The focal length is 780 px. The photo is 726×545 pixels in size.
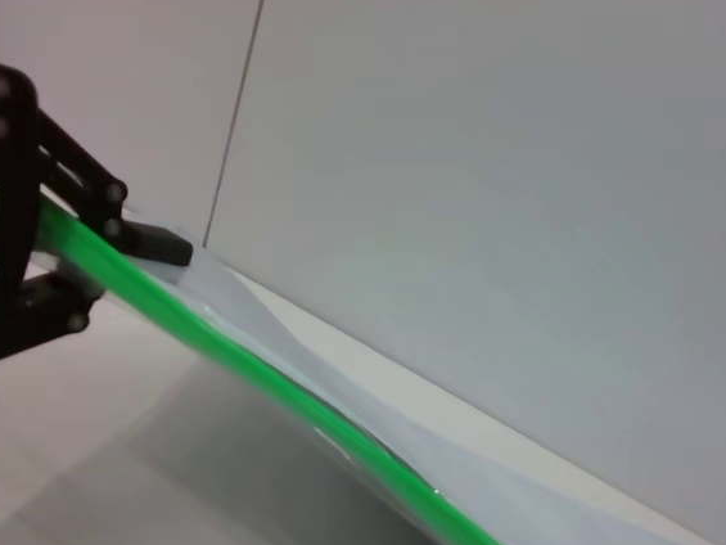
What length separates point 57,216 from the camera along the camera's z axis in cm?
21.9

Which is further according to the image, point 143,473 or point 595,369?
point 595,369

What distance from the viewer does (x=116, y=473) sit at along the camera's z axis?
37.3 centimetres

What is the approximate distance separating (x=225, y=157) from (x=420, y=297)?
201 mm

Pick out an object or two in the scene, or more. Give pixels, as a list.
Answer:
- zipper [261, 365]

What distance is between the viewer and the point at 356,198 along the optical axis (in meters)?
0.552

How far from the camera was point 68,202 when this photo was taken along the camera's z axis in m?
0.226

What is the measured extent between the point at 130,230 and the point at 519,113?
0.311m

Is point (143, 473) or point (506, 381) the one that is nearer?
point (143, 473)

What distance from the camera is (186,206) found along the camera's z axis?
2.137 ft

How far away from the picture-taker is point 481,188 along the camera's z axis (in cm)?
50.6

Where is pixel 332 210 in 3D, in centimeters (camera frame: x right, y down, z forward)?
(-2.2, -4.5, 56.6)

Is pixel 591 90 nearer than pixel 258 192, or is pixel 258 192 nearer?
pixel 591 90

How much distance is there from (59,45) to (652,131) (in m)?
0.541

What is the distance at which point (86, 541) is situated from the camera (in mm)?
330

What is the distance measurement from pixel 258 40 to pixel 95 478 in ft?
1.144

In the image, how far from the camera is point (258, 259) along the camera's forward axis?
613mm

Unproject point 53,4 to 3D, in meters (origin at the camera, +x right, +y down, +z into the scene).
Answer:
(-0.284, -0.246, 0.726)
